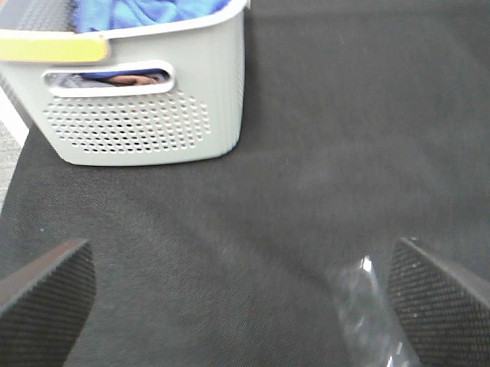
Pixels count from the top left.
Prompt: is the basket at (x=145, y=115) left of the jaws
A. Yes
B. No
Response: A. Yes

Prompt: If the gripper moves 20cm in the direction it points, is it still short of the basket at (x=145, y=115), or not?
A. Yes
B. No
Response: A. Yes

